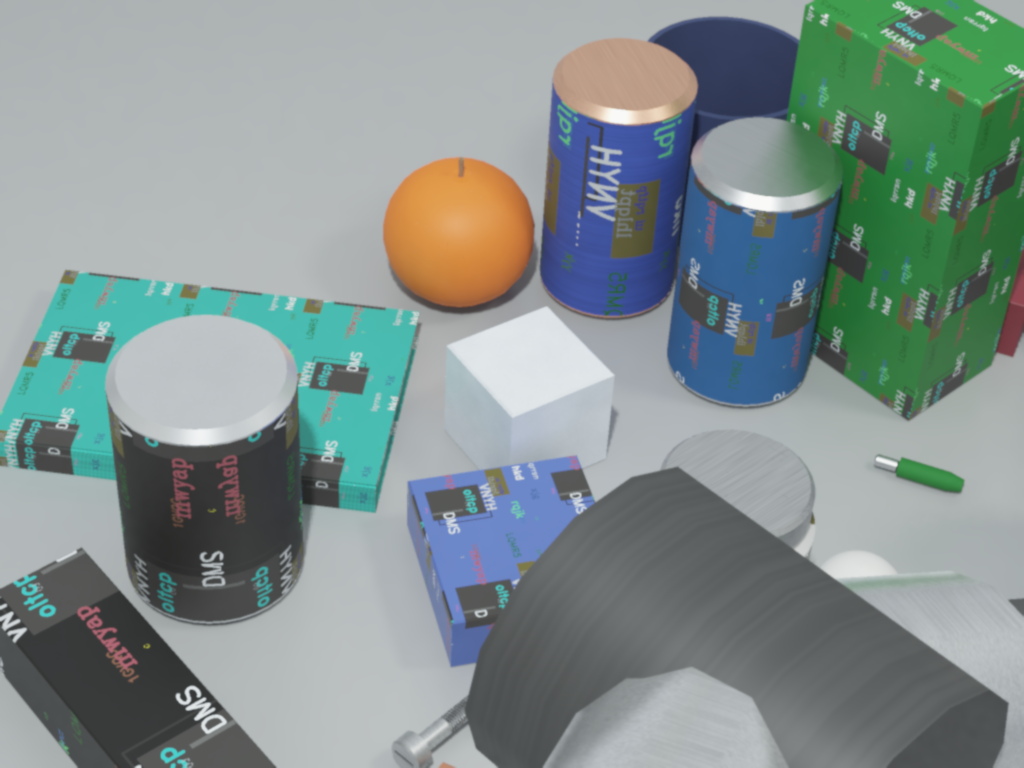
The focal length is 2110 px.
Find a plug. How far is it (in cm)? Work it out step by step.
Position in the image: (921, 473)
Endpoints: (875, 459), (962, 486)
Size in pixels = sqrt((962 - 875)^2 + (486 - 459)^2) = 91 px
Real size ≈ 4.0 cm
Distance from the camera = focal length * real size / size in pixels = 2110 * 4.0 / 91 = 92.7 cm
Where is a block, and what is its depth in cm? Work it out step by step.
Position in the image: (527, 394)
Endpoints: (445, 389), (612, 387)
Size in pixels = sqrt((612 - 445)^2 + (389 - 387)^2) = 167 px
Real size ≈ 7.5 cm
Distance from the camera = focal length * real size / size in pixels = 2110 * 7.5 / 167 = 94.8 cm
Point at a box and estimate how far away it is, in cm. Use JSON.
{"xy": [915, 188], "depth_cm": 90.3}
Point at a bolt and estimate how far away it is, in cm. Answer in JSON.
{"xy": [425, 741], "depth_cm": 81.3}
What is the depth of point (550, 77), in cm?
116.6
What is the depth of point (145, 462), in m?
0.805
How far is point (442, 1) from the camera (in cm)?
121.7
